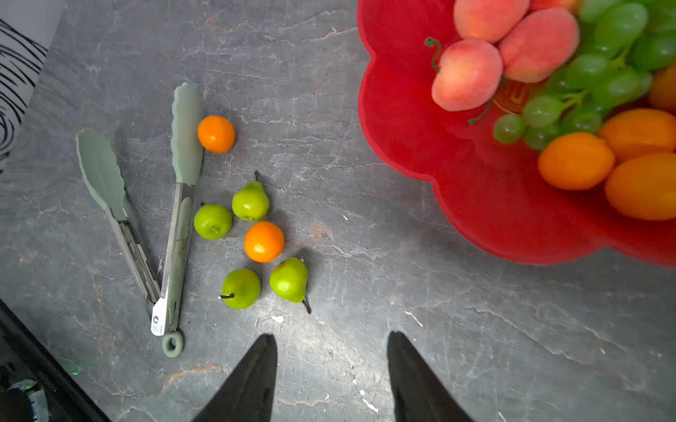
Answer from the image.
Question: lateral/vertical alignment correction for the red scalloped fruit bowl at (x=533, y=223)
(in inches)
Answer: 4.6 inches to the right, then 0.8 inches up

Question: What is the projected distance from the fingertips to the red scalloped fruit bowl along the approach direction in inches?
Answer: about 2.3 inches

